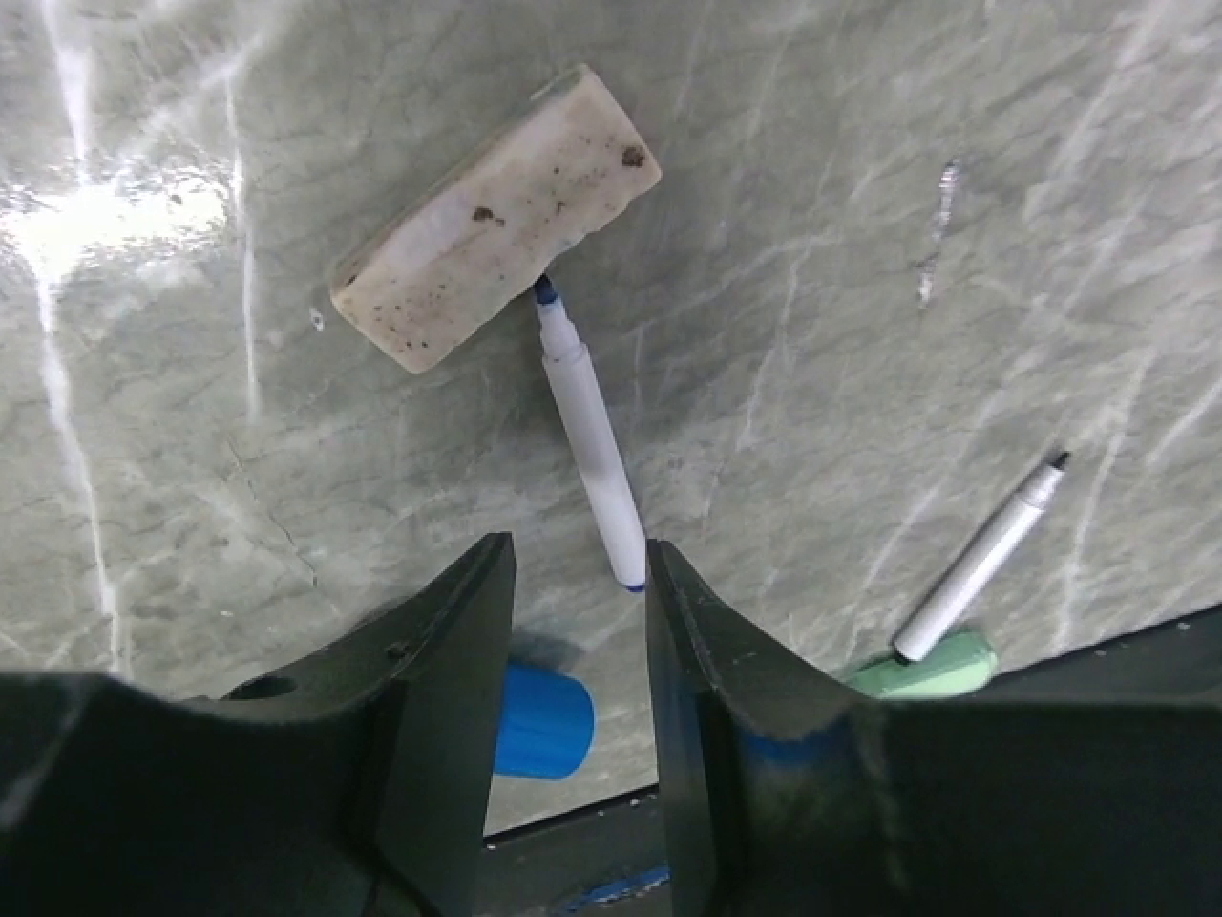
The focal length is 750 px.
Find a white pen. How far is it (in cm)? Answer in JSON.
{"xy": [995, 543], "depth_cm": 22.5}
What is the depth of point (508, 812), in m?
0.26
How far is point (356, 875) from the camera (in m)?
0.07
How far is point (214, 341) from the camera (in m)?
0.13
